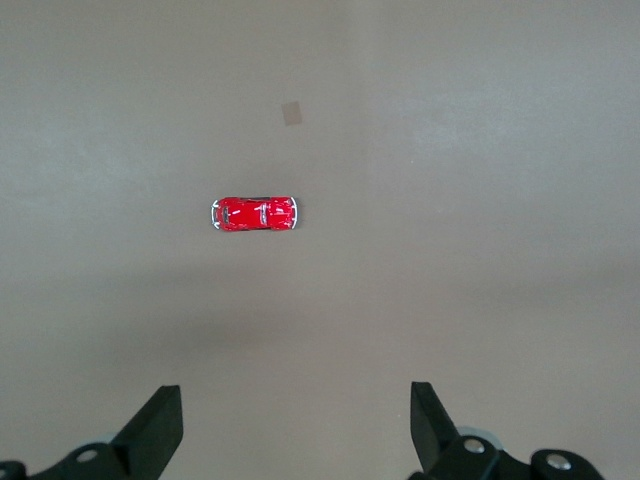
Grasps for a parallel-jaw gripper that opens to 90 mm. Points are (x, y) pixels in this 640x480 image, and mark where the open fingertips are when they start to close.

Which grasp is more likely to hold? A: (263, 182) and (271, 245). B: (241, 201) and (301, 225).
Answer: A

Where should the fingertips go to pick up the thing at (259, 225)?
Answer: [[254, 190], [256, 238]]

